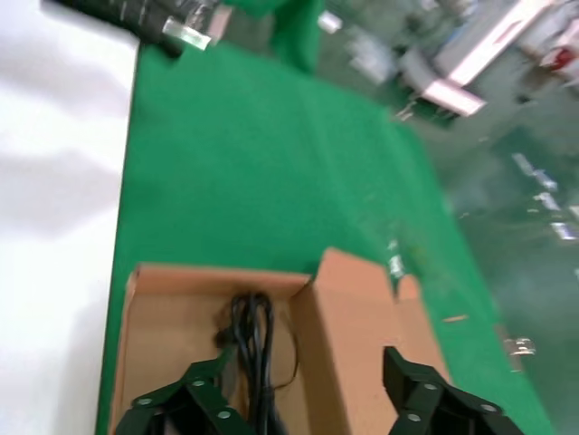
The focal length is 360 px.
Depth to point (460, 50), please. Answer in a sentence. -> Along the camera's viewing axis, point (460, 50) is 2529 millimetres out.
please estimate depth for the box at (167, 317)
Answer in a sentence. -> The box at (167, 317) is at a depth of 334 millimetres.
Depth reading at point (193, 66)? Answer in a sentence. -> The camera sees point (193, 66) at a depth of 552 millimetres.
